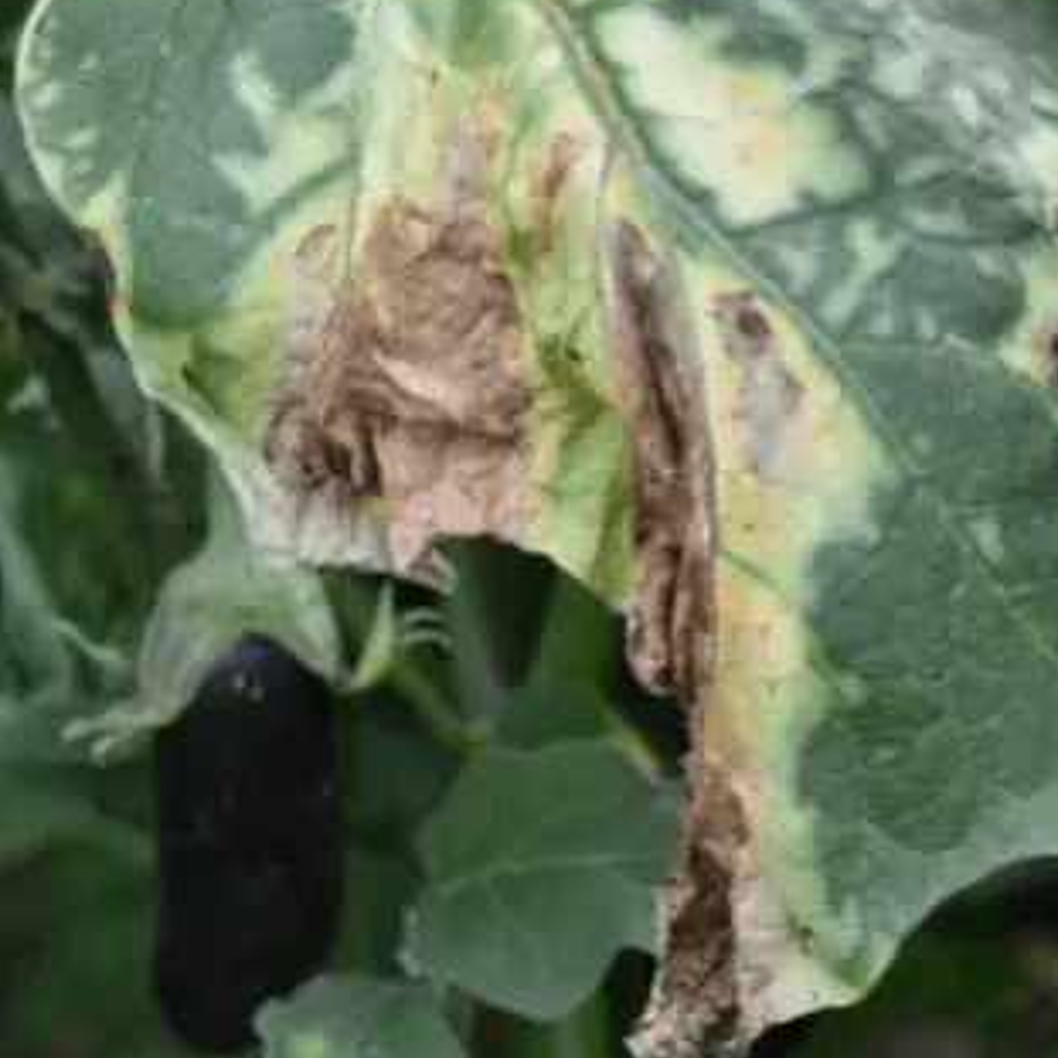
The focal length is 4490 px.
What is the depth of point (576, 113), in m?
0.997
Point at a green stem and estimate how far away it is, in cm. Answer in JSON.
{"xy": [22, 290], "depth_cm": 123.7}
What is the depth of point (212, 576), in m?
1.161
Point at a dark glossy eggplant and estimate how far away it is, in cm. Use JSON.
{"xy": [243, 845], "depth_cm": 121.2}
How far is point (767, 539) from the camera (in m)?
0.969
